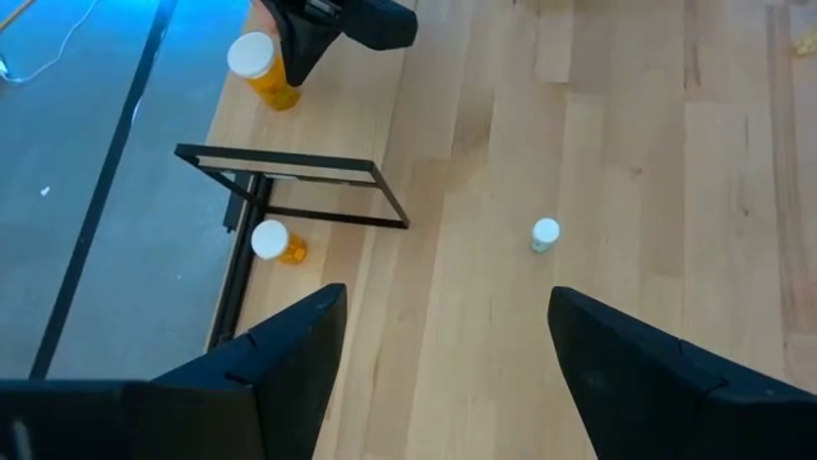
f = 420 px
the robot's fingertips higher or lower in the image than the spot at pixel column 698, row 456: Higher.
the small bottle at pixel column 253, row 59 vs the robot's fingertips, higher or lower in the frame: Higher.
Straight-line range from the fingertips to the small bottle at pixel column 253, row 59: 36.3 centimetres.
